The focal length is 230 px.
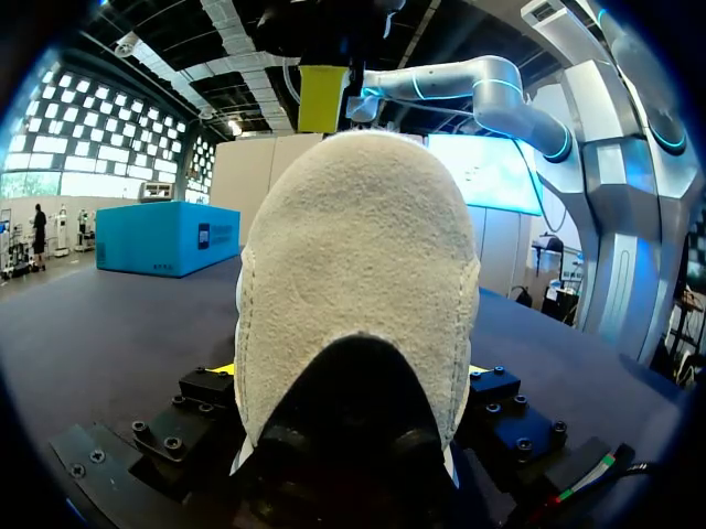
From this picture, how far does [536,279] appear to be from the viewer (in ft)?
7.31

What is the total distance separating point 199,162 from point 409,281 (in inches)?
283.45

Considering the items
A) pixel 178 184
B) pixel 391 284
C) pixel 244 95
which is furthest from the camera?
pixel 178 184

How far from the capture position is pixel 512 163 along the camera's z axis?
4.638ft

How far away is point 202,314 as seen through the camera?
221 mm

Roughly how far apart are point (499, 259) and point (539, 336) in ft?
8.26

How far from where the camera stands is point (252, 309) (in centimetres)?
6.7

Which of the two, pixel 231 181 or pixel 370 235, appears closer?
pixel 370 235

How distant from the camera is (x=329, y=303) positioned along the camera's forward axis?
0.06m

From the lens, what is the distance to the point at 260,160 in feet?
7.42

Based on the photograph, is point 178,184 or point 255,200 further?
point 178,184

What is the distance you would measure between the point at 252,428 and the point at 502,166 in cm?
210.0

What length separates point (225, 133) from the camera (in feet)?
17.38

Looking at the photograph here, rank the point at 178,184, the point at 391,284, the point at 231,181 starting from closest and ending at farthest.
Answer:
1. the point at 391,284
2. the point at 231,181
3. the point at 178,184

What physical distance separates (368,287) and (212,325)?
0.21 meters

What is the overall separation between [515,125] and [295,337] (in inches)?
22.03

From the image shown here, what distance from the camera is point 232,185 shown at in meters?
2.31

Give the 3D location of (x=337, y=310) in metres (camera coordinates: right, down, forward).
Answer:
(-0.004, 0.011, 0.063)

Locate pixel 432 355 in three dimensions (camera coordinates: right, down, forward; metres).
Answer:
(0.024, 0.025, 0.062)

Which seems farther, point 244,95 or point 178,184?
point 178,184

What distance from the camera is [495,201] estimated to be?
1.57 m

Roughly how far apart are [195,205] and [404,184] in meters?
0.46

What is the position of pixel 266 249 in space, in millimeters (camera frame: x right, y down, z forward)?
(-27, -6, 70)
